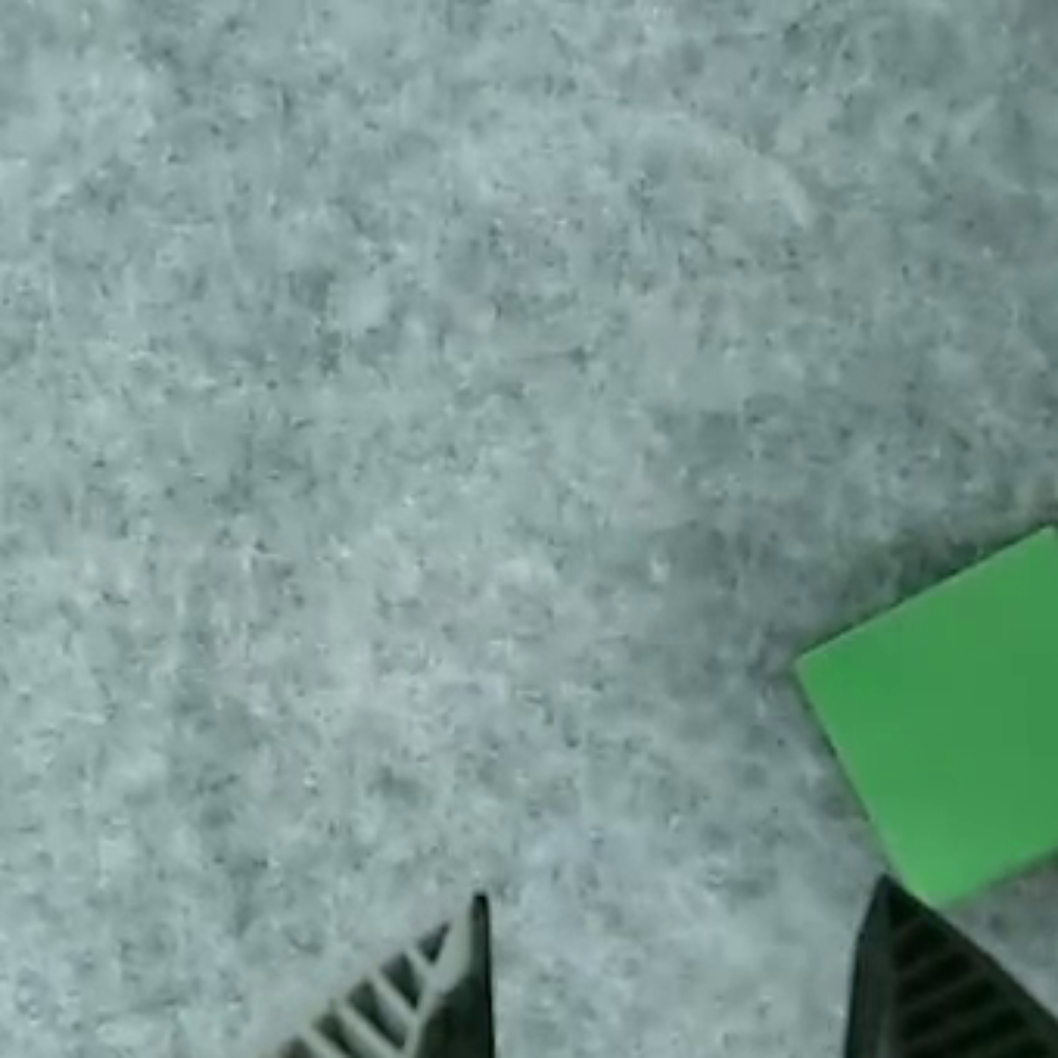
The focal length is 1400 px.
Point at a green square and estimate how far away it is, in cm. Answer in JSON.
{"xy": [987, 729], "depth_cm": 17.1}
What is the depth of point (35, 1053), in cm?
18.7
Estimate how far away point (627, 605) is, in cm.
18.1
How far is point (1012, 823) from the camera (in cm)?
17.1
